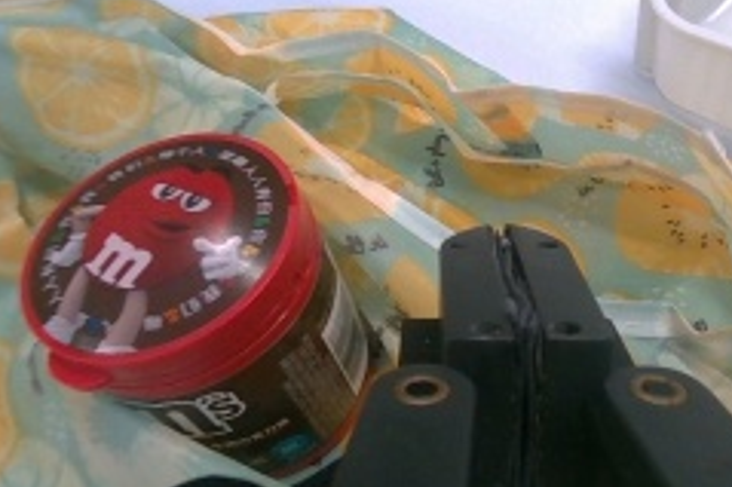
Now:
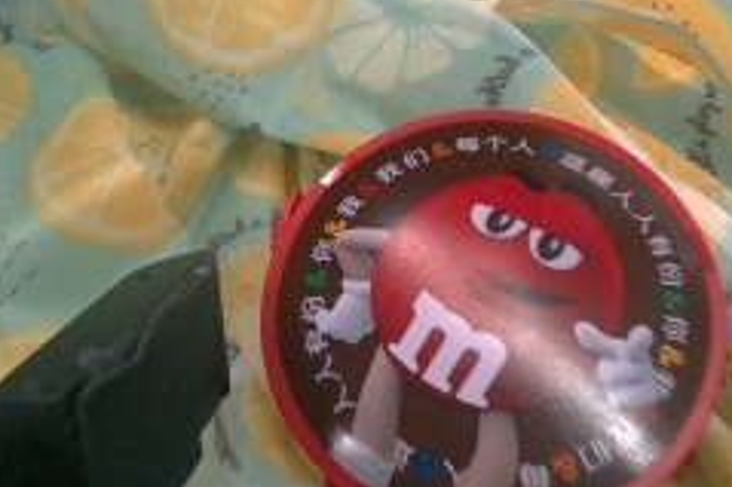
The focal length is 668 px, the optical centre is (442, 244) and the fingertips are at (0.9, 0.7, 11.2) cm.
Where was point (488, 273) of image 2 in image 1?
[152, 219]
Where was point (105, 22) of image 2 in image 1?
[6, 128]
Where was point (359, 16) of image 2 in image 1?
[170, 101]
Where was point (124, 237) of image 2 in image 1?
[5, 268]
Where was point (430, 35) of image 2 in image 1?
[213, 106]
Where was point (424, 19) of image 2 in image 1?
[209, 97]
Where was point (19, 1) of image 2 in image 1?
out of view
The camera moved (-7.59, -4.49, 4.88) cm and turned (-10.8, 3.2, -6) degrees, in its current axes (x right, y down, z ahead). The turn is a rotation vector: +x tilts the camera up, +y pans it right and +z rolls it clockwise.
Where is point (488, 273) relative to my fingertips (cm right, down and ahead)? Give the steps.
Same point in image 1: (152, 219)
Lens distortion: small
Corrected for the turn = (152, 219) rotated by (10.8, -3.2, 6) degrees = (108, 54)
Shift in x = 108 - 488 = -380 px
Pixels from centre = 108 - 442 = -334 px
Depth = (focal length × move right - pixels from centre × move ahead) / shift = (668 × (-7.59) - (-334) × 4.88) / (-380) = (-5070.12 - (-1629.92)) / (-380) = -3440.2 / (-380) = 9.1 cm
Right of the camera = (x - centre x) × depth / focal length = (488 - 442) × 9.1 / 668 = 0.6 cm
Down from the camera = (y - centre y) × depth / focal length = (273 - 244) × 9.1 / 668 = 0.4 cm
From the fingertips = (right, down, depth) - fingertips = (0.6, 0.4, 9.1) - (0.9, 0.7, 11.2) = (-0.3, -0.3, -2.1) cm
Is that point where the fingertips would close? yes
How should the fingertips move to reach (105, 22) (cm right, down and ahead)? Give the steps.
Same point in image 1: (6, 128)
Lens distortion: small
Corrected for the turn = (6, 128) rotated by (10.8, -3.2, 6) degrees = (-55, -68)
Shift in x = -55 - 105 = -160 px
Pixels from centre = -55 - 442 = -497 px
Depth = (focal length × move right - pixels from centre × move ahead) / shift = (668 × (-7.59) - (-497) × 4.88) / (-160) = (-5070.12 - (-2425.36)) / (-160) = -2644.76 / (-160) = 16.5 cm
Right of the camera = (x - centre x) × depth / focal length = (105 - 442) × 16.5 / 668 = -8.3 cm
Down from the camera = (y - centre y) × depth / focal length = (22 - 244) × 16.5 / 668 = -5.5 cm
From the fingertips = (right, down, depth) - fingertips = (-8.3, -5.5, 16.5) - (0.9, 0.7, 11.2) = (-9.2, -6.2, 5.3) cm
Is that point where the fingertips would close? no
